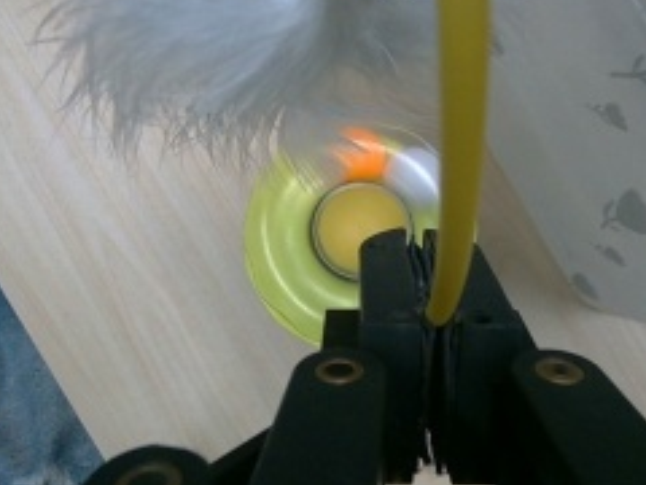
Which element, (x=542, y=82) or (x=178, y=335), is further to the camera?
(x=178, y=335)

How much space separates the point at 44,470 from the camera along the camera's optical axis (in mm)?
359

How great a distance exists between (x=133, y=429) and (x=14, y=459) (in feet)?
0.27

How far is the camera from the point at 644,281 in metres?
0.24

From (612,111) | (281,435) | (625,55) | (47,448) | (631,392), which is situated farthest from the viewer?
(47,448)

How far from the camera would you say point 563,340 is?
0.34 meters

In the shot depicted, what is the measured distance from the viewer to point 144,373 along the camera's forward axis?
34.1 cm

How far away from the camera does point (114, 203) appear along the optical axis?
0.34m

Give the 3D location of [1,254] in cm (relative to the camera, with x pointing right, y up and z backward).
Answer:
(-18.3, -0.7, -34.5)

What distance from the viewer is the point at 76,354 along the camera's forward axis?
34.3 centimetres

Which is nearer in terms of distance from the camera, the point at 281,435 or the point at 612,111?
the point at 281,435

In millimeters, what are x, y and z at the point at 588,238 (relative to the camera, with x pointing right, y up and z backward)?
(128, 2, -274)

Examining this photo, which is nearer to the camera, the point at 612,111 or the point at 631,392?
the point at 612,111

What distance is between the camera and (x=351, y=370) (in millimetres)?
77

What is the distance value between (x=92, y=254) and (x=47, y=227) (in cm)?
3.0

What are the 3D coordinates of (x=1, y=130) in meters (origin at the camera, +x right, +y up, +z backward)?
(-0.183, 0.064, -0.346)

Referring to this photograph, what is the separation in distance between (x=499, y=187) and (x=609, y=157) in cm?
12.1

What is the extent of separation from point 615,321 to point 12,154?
1.195 ft

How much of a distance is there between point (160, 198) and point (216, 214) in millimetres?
34

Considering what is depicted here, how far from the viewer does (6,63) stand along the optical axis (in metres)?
0.35

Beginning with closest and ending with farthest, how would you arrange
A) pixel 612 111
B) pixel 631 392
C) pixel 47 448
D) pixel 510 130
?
pixel 612 111 → pixel 510 130 → pixel 631 392 → pixel 47 448

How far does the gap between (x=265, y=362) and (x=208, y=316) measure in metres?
0.04

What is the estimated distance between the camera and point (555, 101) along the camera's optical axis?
228 mm
